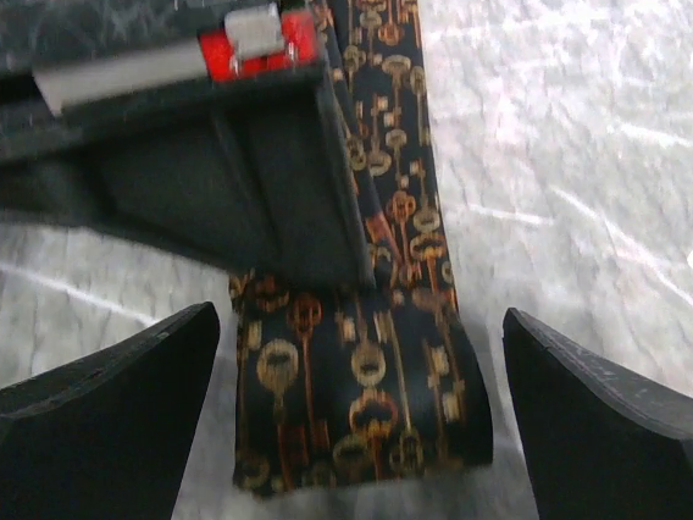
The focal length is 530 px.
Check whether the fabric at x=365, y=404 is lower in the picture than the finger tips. Yes.
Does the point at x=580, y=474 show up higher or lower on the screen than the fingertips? In the shot, the point at x=580, y=474 appears lower than the fingertips.
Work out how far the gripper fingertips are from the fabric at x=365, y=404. 0.024 metres away.
